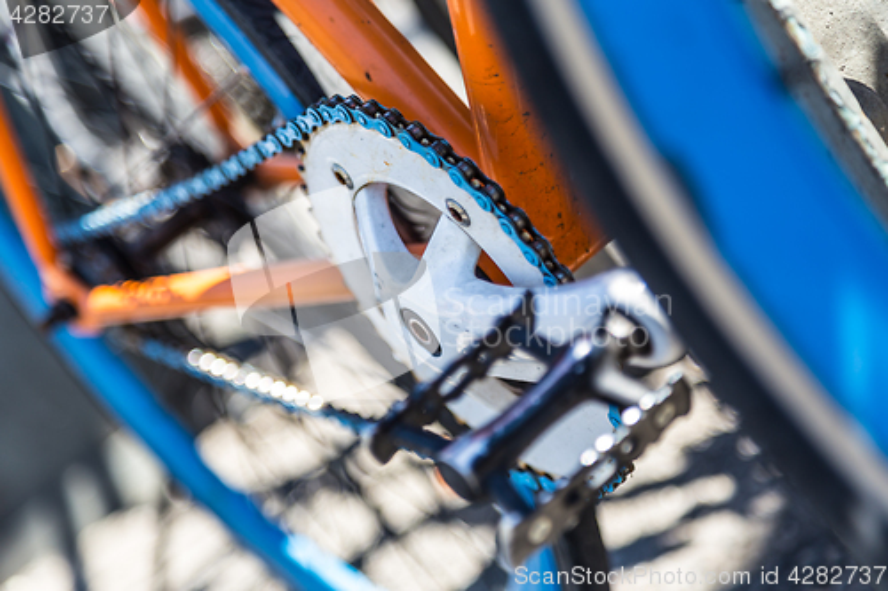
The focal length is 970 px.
Report the depth value at the bicycle chain @ (244, 165). Give it in inches. Number only. Answer: 26.7
